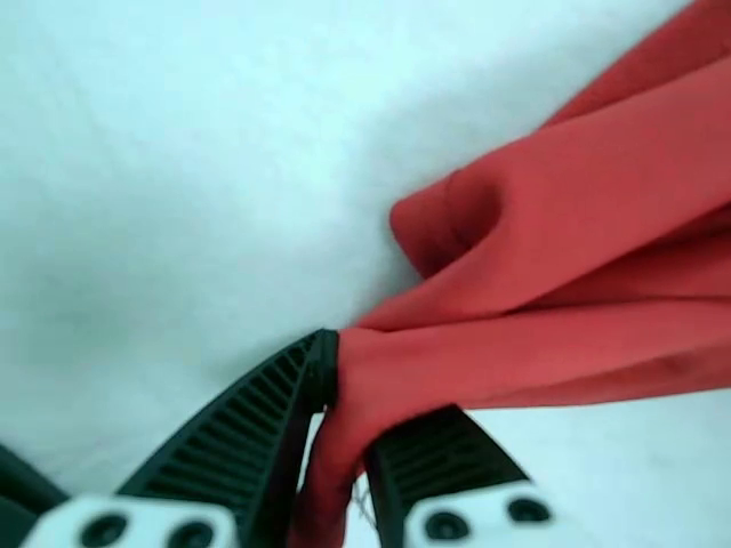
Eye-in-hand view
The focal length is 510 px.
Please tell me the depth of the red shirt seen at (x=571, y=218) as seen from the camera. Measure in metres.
0.100 metres
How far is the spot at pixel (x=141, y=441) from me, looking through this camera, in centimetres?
13.9 centimetres
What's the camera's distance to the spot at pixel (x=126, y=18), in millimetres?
96 millimetres
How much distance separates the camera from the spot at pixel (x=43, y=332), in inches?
4.9 inches
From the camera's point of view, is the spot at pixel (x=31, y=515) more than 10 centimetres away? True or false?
true
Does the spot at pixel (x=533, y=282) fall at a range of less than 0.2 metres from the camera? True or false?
true
